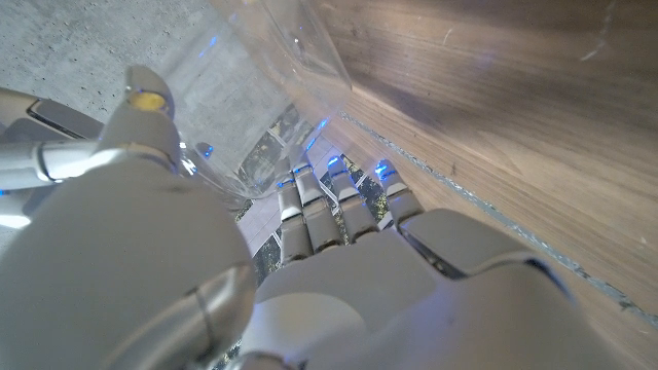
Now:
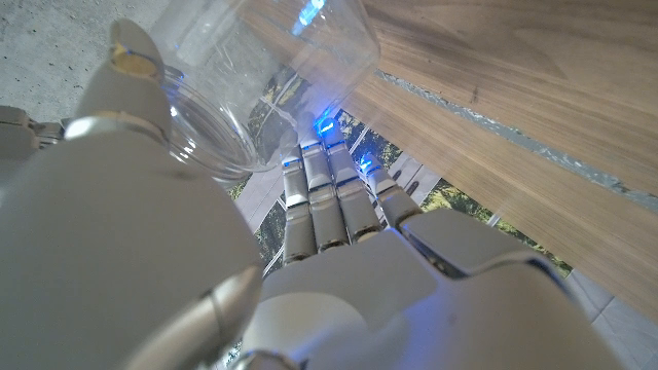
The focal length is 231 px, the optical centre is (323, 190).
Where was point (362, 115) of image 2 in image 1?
[361, 163]
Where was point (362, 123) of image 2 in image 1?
[361, 170]
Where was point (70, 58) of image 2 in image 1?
[101, 84]
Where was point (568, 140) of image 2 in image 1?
[532, 222]
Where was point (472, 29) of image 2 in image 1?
[446, 121]
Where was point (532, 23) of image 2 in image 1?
[489, 128]
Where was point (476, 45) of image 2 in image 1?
[450, 133]
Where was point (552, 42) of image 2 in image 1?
[507, 146]
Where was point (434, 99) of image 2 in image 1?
[421, 165]
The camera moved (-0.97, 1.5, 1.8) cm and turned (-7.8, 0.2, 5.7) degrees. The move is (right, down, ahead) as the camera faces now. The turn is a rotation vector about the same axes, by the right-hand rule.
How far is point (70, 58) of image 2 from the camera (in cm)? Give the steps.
Same point in image 1: (101, 84)
Lens distortion: small, but non-square pixels can throw off triangulation
Depth by eye ≈ 56.4 cm
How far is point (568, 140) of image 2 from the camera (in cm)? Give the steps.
Same point in image 1: (532, 222)
Lens distortion: small
Without the rotation = (532, 222) rotated by (7.8, -0.2, -5.7) degrees = (530, 170)
Shift in x = 530 − 568 = -38 px
Pixels from centre = 530 − 323 = 207 px
Depth = (focal length × move right − pixels from centre × move ahead) / shift = (231 × (-0.97) − 207 × 1.8) / (-38) = (-224.07 − 372.6) / (-38) = -596.67 / (-38) = 15.7 cm
